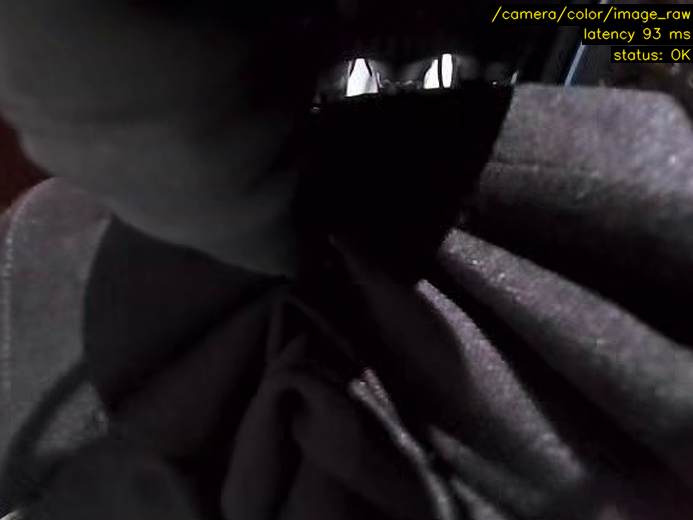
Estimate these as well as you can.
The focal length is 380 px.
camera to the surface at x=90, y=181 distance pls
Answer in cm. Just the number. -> 6.5
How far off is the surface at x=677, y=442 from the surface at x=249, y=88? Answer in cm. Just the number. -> 8.9
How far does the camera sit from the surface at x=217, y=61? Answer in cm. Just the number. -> 5.5
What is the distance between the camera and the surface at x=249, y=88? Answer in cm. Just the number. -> 6.0
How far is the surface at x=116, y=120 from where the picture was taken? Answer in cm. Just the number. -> 5.6
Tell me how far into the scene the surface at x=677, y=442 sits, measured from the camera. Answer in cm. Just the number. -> 6.2
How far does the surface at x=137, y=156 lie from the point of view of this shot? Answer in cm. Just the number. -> 6.2
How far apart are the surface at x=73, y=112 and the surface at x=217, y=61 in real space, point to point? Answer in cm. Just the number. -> 2.1
